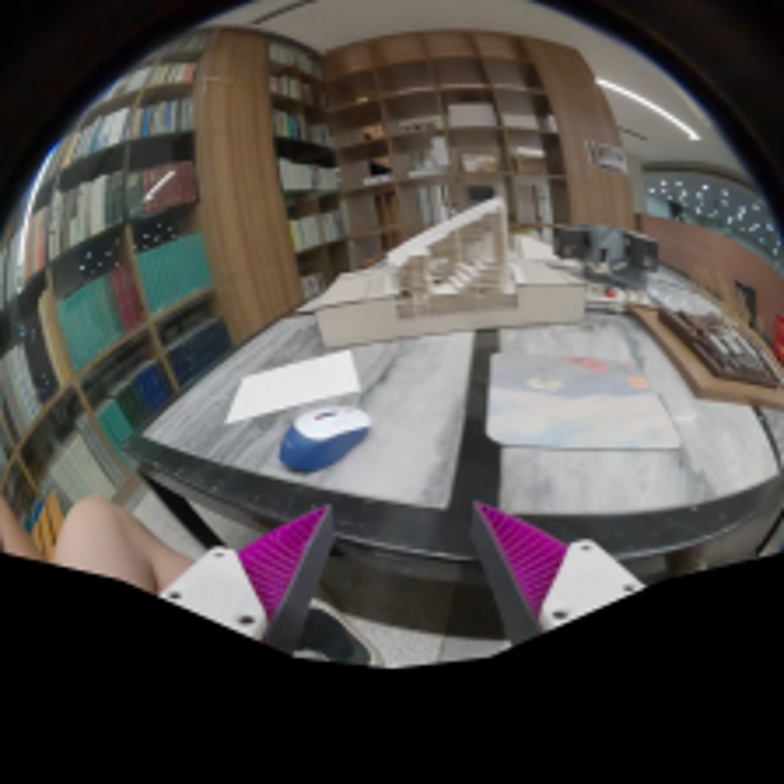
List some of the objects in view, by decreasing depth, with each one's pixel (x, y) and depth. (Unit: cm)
wooden bookshelf: [323, 257]; 253.3 cm
black computer monitor: [568, 239]; 71.0 cm
white architectural model: [460, 274]; 56.9 cm
white paper sheet: [330, 376]; 48.3 cm
pastel mouse pad: [533, 400]; 35.6 cm
blue and white computer mouse: [320, 439]; 30.5 cm

